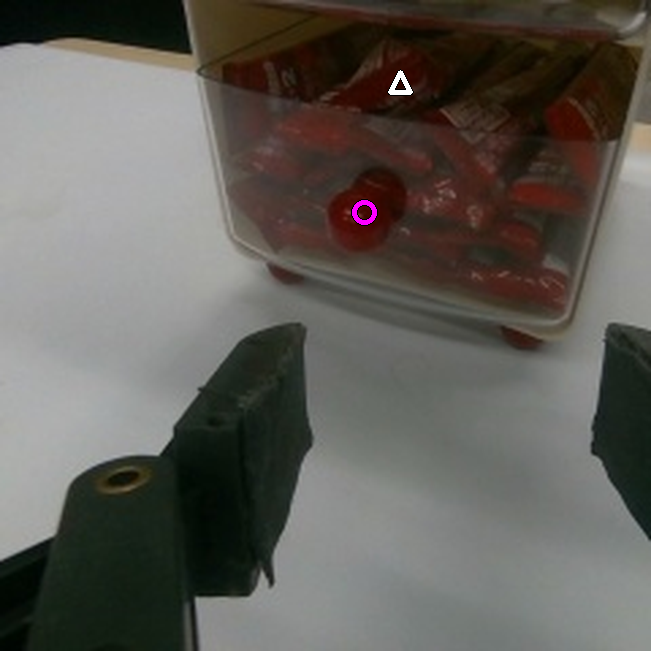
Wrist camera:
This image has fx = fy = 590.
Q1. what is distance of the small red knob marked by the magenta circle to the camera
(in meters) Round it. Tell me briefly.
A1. 0.16 metres from the camera.

